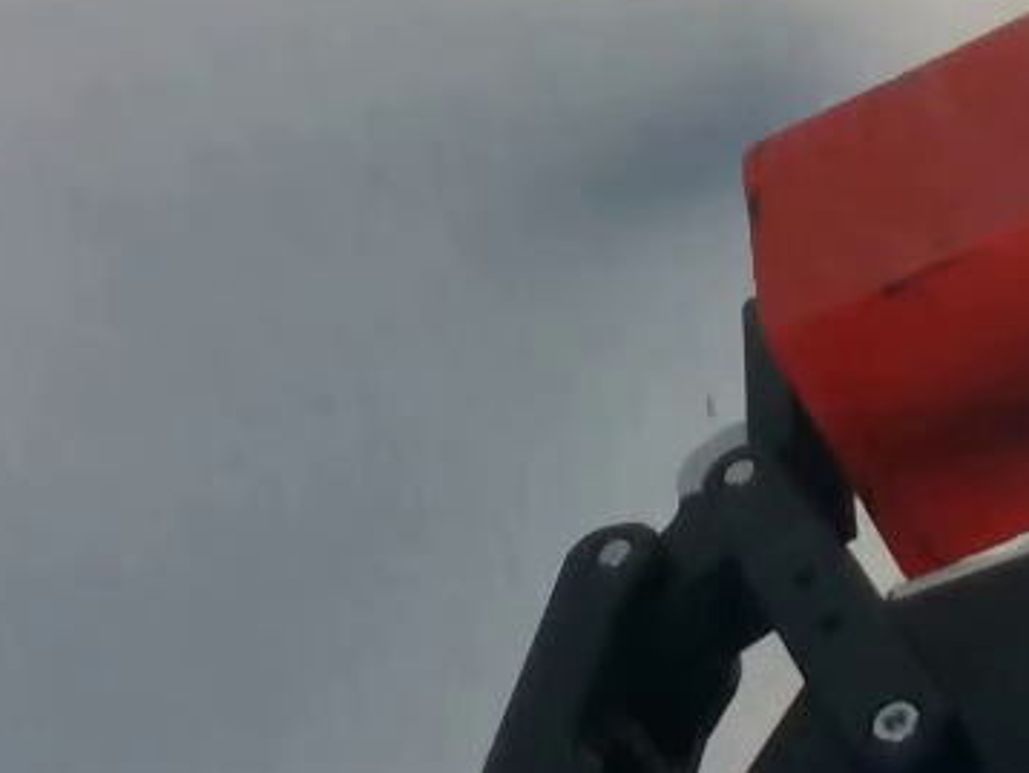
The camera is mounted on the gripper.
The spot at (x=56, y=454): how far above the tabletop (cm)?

It's 0.0 cm up.

